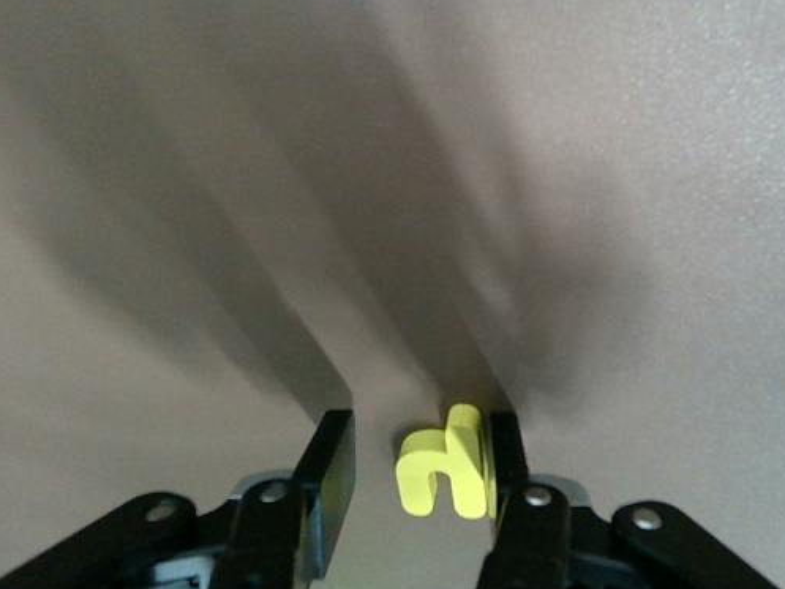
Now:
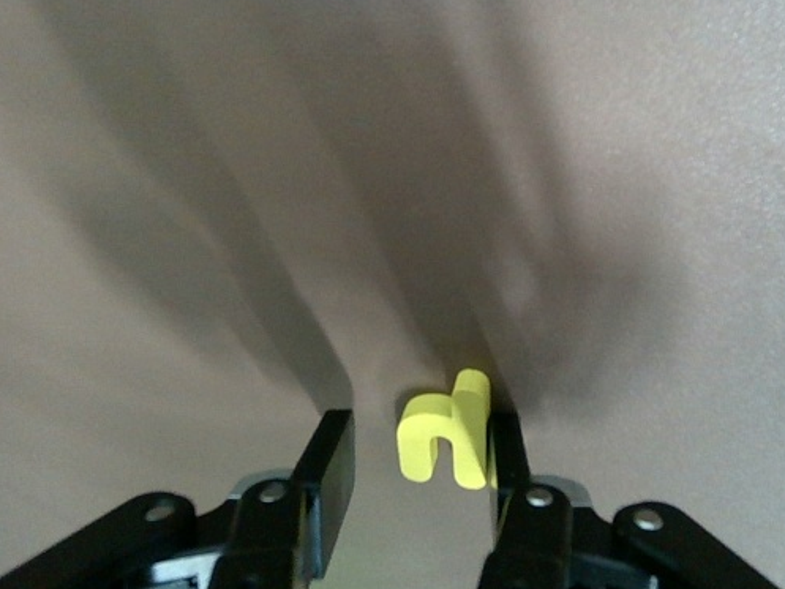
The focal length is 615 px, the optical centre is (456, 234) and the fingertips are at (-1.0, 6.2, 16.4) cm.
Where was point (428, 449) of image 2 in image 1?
[427, 484]
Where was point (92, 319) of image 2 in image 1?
[74, 356]
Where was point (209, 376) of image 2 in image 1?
[201, 398]
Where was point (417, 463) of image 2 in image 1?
[417, 498]
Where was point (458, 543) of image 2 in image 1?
[460, 557]
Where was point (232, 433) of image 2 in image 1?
[231, 452]
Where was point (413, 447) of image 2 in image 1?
[412, 483]
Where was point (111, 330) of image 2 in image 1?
[95, 364]
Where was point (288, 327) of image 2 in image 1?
[277, 345]
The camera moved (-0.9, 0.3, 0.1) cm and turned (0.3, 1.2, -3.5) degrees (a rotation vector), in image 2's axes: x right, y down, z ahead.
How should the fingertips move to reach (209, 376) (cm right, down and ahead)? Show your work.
In image 1: (201, 398)
Lens distortion: small
With the camera's turn undone = (201, 398) rotated by (-0.3, -1.2, 3.5) degrees = (176, 387)
Disparity in x = 176 - 209 = -33 px
Pixels from centre = 176 - 456 = -280 px
Depth = (focal length · move right - pixels from centre · move ahead) / disparity = (615 · (-0.9) - (-280) · 0.1) / (-33) = (-553.5 - (-28)) / (-33) = -525.5 / (-33) = 15.9 cm
Right of the camera = (x - centre x) · depth / focal length = (209 - 456) · 15.9 / 615 = -6.4 cm
Down from the camera = (y - centre y) · depth / focal length = (376 - 234) · 15.9 / 615 = 3.7 cm
From the fingertips = (right, down, depth) - fingertips = (-6.4, 3.7, 15.9) - (-1.0, 6.2, 16.4) = (-5.4, -2.5, -0.5) cm
Would closing now pinch that exact spot? no
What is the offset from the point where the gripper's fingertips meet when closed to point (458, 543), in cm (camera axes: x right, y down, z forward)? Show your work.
In image 1: (460, 557)
Lens distortion: small
With the camera's turn undone = (460, 557) rotated by (-0.3, -1.2, 3.5) degrees = (427, 561)
Disparity in x = 427 - 458 = -31 px
Pixels from centre = 427 - 456 = -29 px
Depth = (focal length · move right - pixels from centre · move ahead) / disparity = (615 · (-0.9) - (-29) · 0.1) / (-31) = (-553.5 - (-2.9)) / (-31) = -550.6 / (-31) = 17.8 cm
Right of the camera ≈ 0.1 cm
Down from the camera ≈ 9.1 cm
From the fingertips = (right, down, depth) - fingertips = (0.1, 9.1, 17.8) - (-1.0, 6.2, 16.4) = (1.1, 2.9, 1.4) cm
Would closing now pinch that exact spot? no
